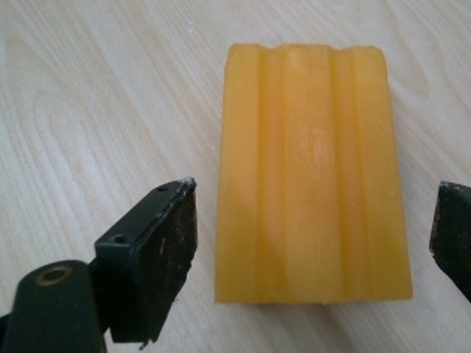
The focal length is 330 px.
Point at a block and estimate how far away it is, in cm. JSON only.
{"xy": [310, 174], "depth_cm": 12.9}
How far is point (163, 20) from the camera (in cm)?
18.0
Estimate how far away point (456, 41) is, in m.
0.18
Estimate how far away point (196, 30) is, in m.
0.18
